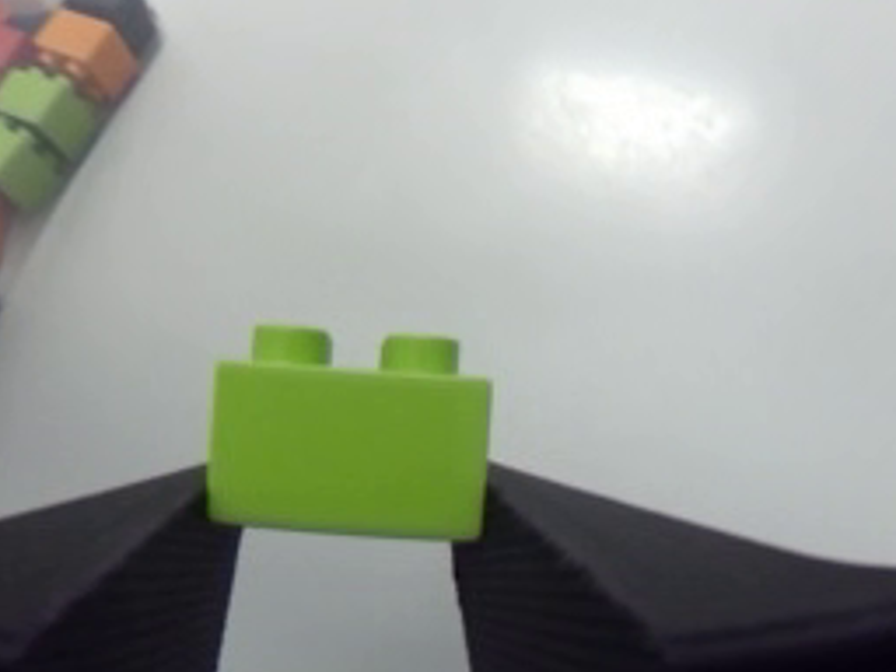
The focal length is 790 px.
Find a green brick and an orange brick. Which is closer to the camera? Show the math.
Green brick: at (348, 446), depth ≈ 8.7 cm
Orange brick: at (82, 50), depth ≈ 28.4 cm
Depths: 8.7 < 28.4
Closer to the camera: green brick
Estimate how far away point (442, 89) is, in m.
0.284
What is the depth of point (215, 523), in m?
0.089
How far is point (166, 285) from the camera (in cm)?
27.7
